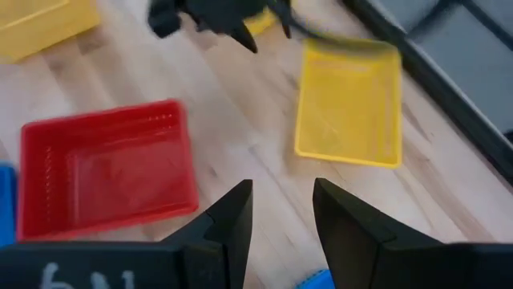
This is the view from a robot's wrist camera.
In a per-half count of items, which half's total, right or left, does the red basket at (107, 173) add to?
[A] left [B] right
[A] left
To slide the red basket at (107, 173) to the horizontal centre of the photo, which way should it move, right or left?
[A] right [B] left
[A] right
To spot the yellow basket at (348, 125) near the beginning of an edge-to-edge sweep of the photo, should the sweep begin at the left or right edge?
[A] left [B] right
[B] right
